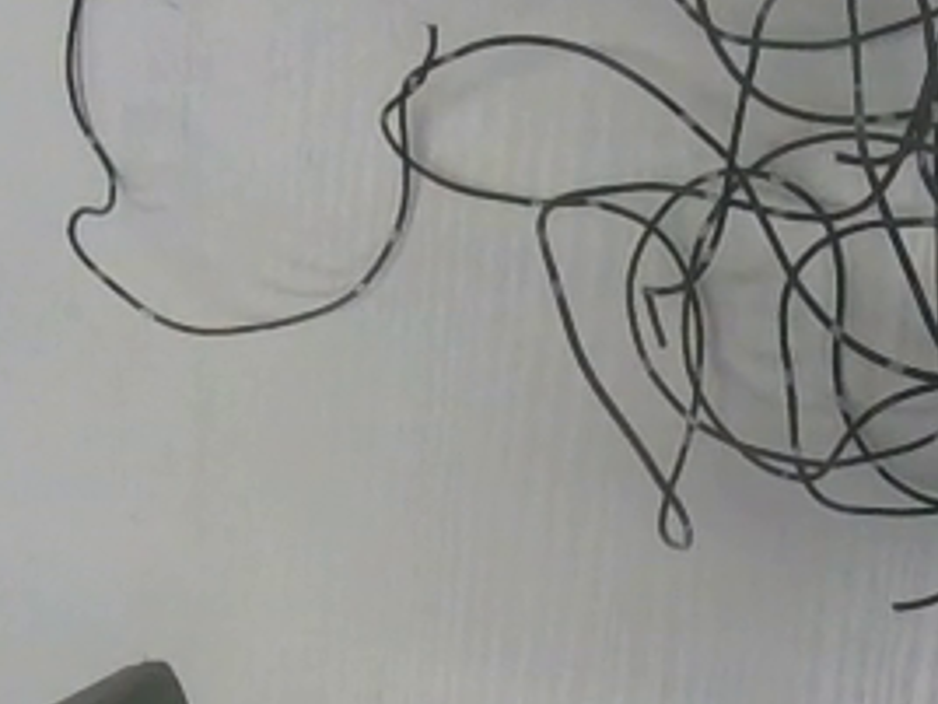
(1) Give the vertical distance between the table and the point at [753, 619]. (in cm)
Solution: Its height is 0.0 cm.
